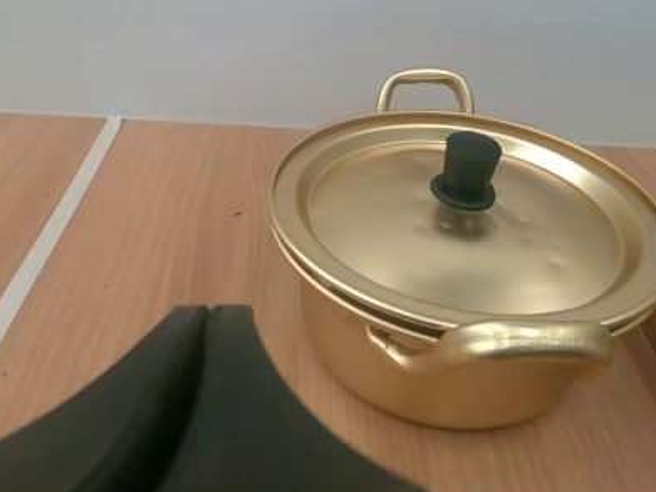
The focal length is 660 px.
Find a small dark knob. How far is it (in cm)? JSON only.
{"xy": [463, 187], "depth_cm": 27.4}
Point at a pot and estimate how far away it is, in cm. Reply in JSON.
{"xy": [473, 256], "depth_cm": 25.4}
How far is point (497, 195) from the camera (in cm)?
29.0
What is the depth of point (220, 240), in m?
0.38
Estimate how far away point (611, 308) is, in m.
0.23
